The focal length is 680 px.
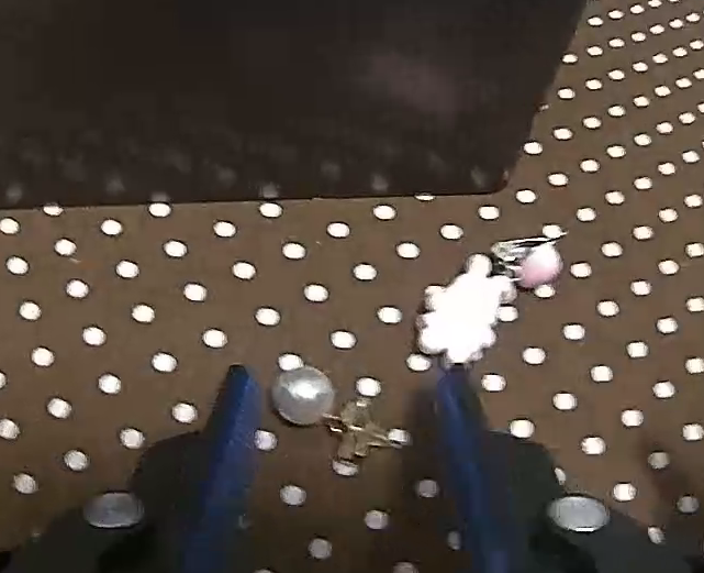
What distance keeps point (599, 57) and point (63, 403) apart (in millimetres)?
184

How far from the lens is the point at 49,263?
143 millimetres

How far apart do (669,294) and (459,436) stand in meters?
0.087

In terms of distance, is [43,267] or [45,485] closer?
[45,485]

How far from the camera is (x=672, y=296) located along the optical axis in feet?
0.517

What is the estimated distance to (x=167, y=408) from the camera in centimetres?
13.0

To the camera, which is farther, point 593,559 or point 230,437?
point 230,437

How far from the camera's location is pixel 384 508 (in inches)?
4.96

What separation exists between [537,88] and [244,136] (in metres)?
0.063

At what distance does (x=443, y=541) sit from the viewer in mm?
124

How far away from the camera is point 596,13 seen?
0.213m

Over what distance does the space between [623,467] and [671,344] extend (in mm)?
35

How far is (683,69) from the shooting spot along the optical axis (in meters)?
0.204

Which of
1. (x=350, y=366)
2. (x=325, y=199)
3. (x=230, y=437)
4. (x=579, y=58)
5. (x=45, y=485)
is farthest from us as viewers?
(x=579, y=58)

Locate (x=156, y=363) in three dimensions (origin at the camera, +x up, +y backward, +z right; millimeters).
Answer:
(-16, -135, -40)

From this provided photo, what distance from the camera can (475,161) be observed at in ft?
0.505

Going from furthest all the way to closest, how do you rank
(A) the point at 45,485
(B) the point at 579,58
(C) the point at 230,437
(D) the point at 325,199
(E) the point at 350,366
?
(B) the point at 579,58 → (D) the point at 325,199 → (E) the point at 350,366 → (A) the point at 45,485 → (C) the point at 230,437

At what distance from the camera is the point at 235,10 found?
0.109 m

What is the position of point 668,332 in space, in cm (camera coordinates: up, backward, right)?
(-1.3, -15.2, 7.6)

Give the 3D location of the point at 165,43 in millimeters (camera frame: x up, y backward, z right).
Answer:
(43, -113, -34)

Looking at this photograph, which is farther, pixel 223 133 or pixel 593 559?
pixel 223 133

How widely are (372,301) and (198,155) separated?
0.049 metres
